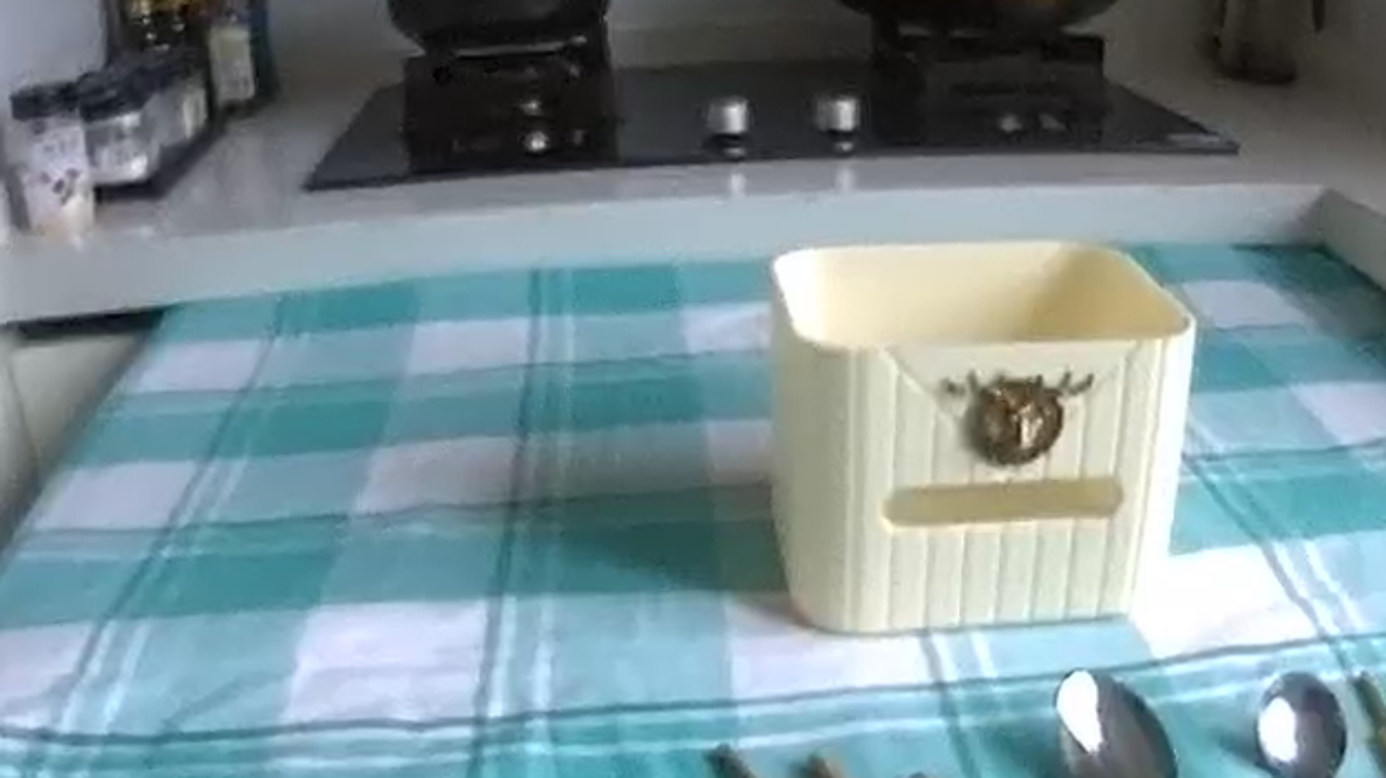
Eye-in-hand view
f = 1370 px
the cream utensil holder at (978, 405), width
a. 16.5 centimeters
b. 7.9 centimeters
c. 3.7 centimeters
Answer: a
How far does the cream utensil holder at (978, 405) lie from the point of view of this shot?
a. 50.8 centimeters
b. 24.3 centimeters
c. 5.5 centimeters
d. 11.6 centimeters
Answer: a
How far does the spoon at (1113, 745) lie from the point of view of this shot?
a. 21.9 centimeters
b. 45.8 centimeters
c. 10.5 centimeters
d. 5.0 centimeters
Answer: b
